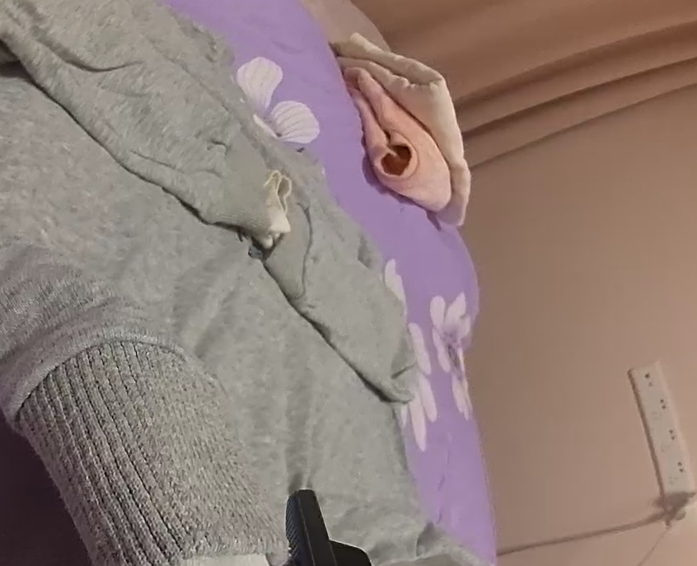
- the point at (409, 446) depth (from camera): 50 cm
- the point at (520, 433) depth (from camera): 123 cm
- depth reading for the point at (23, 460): 13 cm
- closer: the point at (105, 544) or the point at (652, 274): The point at (105, 544)
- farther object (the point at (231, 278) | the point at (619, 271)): The point at (619, 271)
